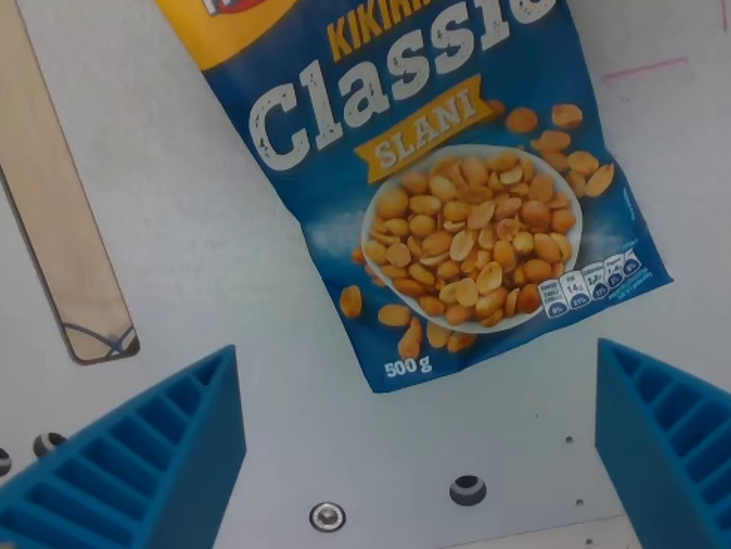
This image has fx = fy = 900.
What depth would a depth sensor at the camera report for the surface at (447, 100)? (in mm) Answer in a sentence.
The image puts the surface at (447, 100) at a depth of 329 mm.
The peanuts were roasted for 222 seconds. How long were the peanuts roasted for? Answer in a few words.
222 seconds
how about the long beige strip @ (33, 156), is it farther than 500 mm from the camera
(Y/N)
N
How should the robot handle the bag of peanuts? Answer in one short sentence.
Grip it gently but securely so that the soft packaging doesn't tear or slip.
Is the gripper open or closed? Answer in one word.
Open
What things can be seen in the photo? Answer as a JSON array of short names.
["bag of peanuts", "long beige strip", "blue gripper fingers", "white surface", "round metal fitting", "small dark ring-shaped pieces"]
